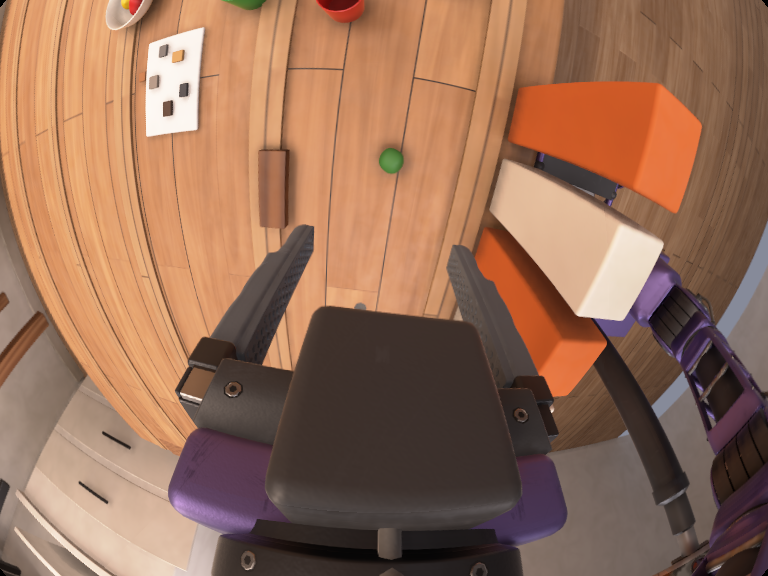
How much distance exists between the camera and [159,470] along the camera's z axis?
4.381 feet

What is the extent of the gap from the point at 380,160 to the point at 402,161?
34 mm

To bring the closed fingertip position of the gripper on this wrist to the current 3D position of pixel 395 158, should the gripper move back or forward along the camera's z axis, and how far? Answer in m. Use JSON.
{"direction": "forward", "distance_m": 0.237}

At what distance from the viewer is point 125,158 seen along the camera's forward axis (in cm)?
38.9

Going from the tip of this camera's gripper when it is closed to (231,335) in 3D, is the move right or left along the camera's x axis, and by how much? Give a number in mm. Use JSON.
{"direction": "left", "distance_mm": 47}

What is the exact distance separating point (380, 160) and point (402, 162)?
0.112 ft

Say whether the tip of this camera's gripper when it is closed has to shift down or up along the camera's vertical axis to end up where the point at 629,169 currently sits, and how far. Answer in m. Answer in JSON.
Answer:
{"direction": "up", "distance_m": 0.074}

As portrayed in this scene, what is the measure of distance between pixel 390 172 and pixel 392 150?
1.39 inches

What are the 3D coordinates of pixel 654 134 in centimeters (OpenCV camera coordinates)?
(21.3, -12.1, 12.9)

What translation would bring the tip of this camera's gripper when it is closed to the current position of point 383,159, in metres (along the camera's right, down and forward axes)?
(0.000, -0.173, 0.242)

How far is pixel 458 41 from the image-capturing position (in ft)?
1.04

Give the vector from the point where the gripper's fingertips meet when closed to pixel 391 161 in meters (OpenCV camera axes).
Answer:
(0.012, -0.168, 0.239)

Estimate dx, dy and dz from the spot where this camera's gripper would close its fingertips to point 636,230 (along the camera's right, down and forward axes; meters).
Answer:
(0.222, -0.026, 0.012)

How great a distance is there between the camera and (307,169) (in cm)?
44.3

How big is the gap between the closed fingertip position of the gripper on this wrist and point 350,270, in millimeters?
392

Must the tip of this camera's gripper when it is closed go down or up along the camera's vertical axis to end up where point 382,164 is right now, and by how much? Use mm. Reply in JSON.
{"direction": "up", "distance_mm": 166}

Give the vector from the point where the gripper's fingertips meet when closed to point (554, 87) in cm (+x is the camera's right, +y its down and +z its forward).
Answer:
(21.7, -23.0, 8.8)

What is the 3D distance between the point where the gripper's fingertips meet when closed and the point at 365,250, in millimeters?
367

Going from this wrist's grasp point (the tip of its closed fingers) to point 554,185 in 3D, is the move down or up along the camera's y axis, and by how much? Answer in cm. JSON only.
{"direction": "up", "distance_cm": 9.5}

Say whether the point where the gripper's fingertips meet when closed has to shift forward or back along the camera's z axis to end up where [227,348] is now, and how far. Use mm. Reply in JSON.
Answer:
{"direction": "back", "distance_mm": 94}
